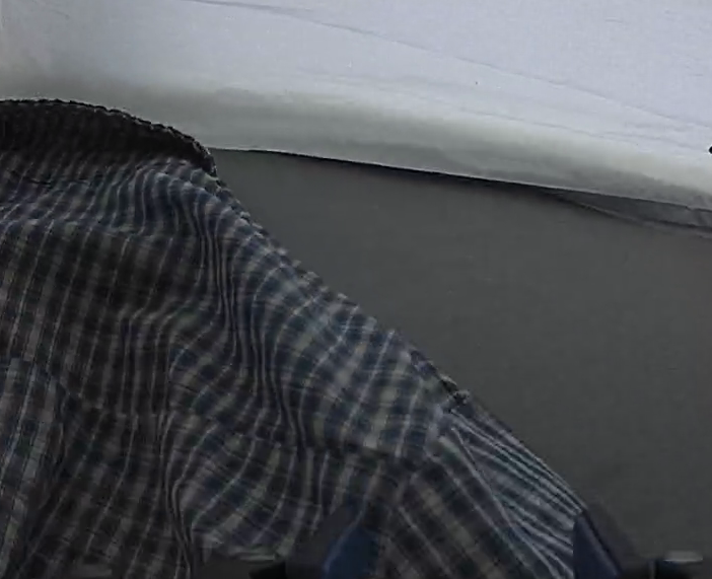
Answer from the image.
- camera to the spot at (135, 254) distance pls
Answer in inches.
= 12.0
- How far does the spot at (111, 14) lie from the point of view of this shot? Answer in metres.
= 0.360
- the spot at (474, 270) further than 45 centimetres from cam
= no
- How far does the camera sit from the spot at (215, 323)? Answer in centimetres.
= 28.8
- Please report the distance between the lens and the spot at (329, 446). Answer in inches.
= 9.1
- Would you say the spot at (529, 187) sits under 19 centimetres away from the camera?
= no
